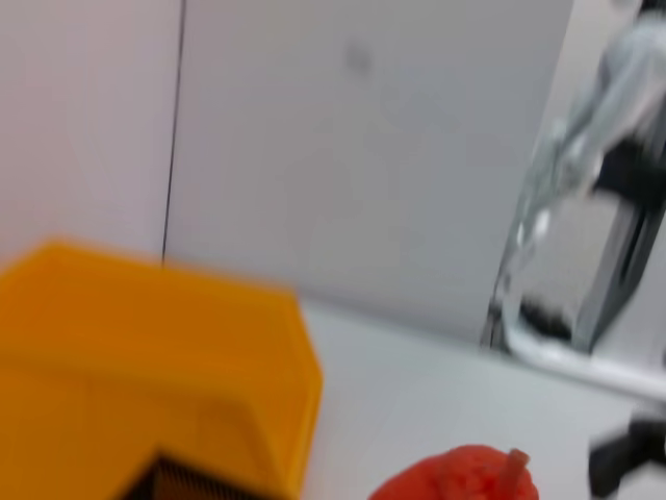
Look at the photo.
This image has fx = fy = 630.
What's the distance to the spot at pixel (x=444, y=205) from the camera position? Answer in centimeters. 53.8 cm
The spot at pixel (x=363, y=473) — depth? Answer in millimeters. 353 mm
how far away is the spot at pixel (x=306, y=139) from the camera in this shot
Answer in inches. 22.0 in
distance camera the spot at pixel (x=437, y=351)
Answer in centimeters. 46.0 cm
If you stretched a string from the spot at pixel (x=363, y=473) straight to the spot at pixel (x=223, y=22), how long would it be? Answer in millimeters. 397 mm
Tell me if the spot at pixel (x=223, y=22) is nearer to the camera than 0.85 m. yep
